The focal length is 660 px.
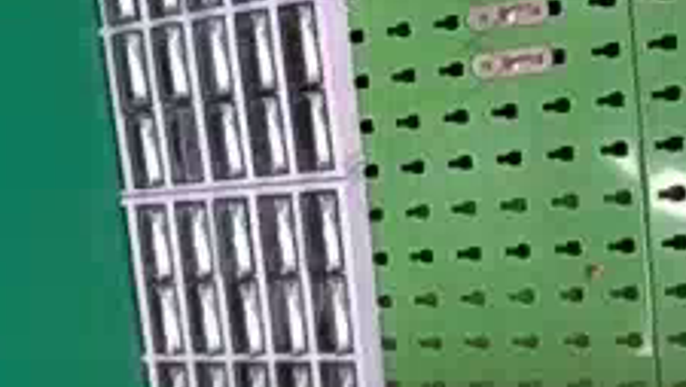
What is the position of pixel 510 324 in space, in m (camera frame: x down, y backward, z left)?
(0.141, -0.751, -0.177)

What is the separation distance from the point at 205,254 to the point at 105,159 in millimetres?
133

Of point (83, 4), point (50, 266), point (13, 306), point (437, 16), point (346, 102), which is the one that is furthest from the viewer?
point (437, 16)

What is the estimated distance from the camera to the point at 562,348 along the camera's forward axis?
2.448ft

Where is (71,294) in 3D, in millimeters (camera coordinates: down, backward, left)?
(86, -535, 230)

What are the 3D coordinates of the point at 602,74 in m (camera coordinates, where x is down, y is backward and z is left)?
(-0.120, -0.700, -0.255)

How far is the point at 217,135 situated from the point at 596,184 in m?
0.390

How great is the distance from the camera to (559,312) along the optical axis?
0.742 m

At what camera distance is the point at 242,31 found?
0.595m

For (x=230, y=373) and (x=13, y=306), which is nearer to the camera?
(x=13, y=306)

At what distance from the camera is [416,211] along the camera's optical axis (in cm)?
76.9

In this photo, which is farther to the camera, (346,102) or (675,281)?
(675,281)

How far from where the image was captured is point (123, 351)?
2.012ft

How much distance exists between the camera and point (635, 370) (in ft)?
2.424

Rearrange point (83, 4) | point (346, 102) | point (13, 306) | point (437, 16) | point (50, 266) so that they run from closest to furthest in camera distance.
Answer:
point (13, 306) → point (50, 266) → point (83, 4) → point (346, 102) → point (437, 16)

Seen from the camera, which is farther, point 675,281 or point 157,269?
point 675,281

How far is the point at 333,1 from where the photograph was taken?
0.644m

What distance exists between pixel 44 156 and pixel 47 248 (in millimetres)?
75

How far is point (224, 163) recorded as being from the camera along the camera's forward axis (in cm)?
61.5

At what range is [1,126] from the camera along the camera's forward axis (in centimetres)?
46.0

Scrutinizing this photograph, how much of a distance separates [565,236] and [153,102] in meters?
0.445

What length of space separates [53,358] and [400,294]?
1.289 feet

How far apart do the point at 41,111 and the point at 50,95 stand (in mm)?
21
